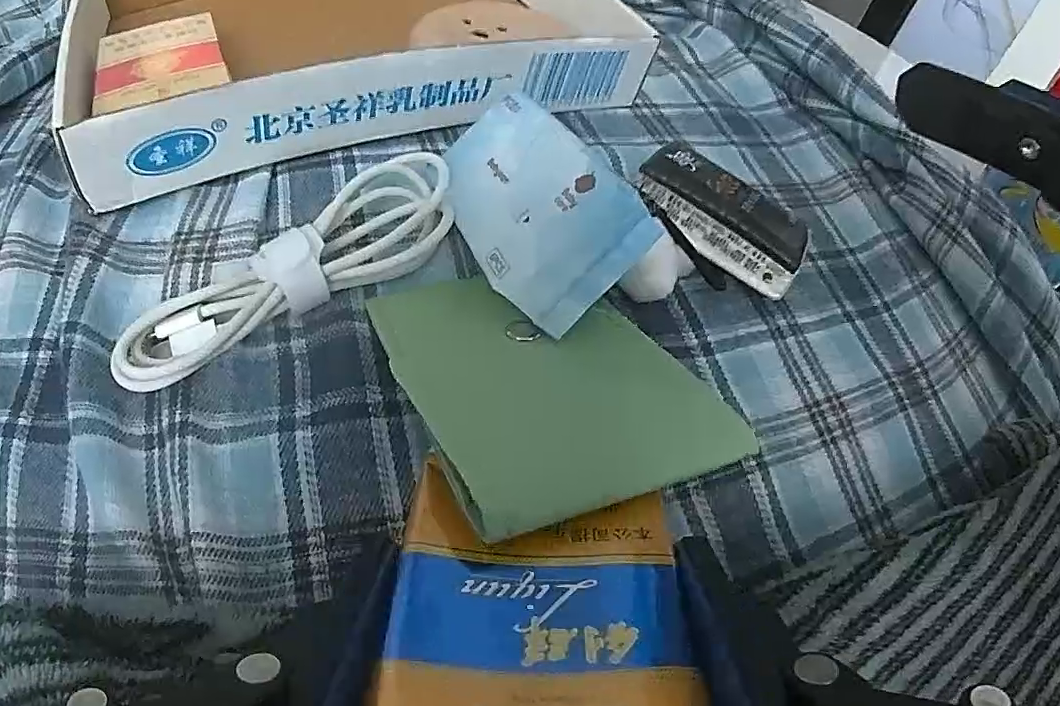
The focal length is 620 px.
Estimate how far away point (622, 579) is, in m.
0.105
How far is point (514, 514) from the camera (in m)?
0.111
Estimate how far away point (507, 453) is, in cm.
12.4
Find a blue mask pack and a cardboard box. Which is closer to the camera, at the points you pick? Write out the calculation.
Blue mask pack: at (545, 214), depth ≈ 15.4 cm
Cardboard box: at (356, 25), depth ≈ 25.8 cm
Depths: 15.4 < 25.8
Answer: blue mask pack
